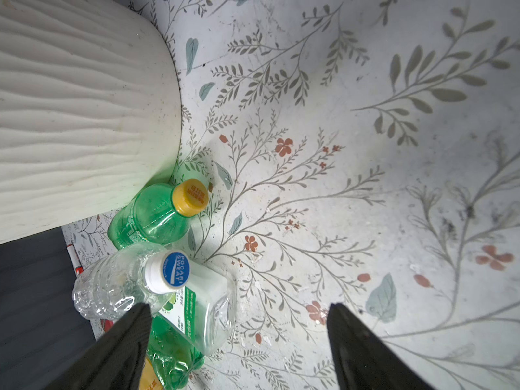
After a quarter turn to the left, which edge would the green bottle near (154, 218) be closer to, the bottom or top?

bottom

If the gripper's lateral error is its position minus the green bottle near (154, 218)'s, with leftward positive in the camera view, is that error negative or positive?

negative

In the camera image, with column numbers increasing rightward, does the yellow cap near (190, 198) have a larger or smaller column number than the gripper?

smaller

